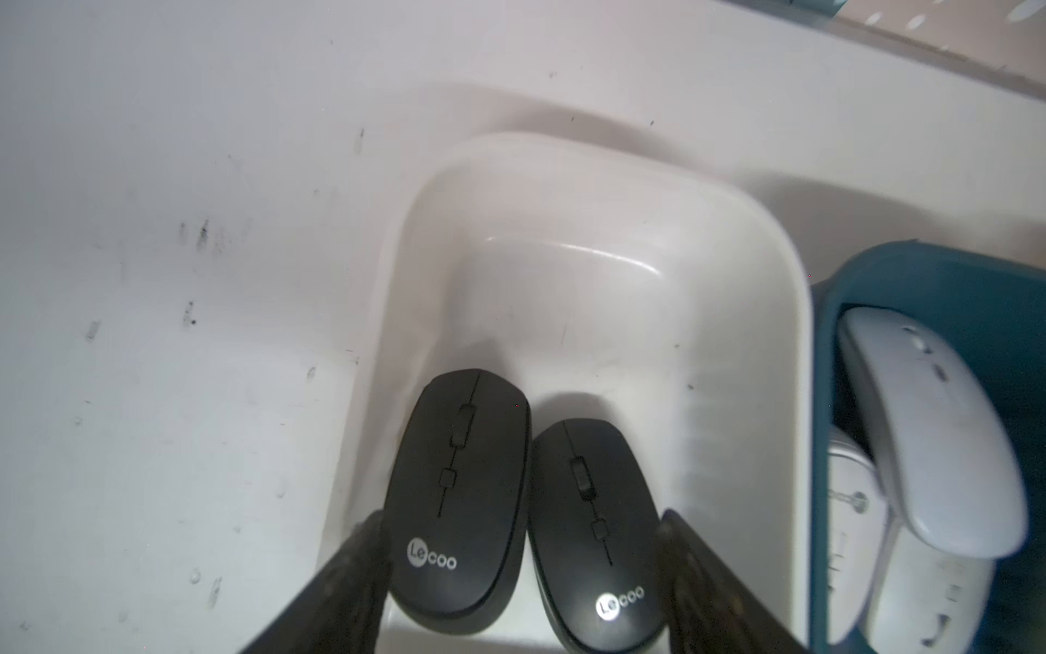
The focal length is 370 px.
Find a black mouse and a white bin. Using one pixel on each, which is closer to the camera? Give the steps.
Black mouse: pixel (594, 514), depth ≈ 15.8 cm
White bin: pixel (586, 271), depth ≈ 20.0 cm
Comparison: 15.8 < 20.0
Closer to the camera: black mouse
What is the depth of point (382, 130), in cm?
20.3
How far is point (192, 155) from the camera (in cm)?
18.9
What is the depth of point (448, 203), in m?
0.151
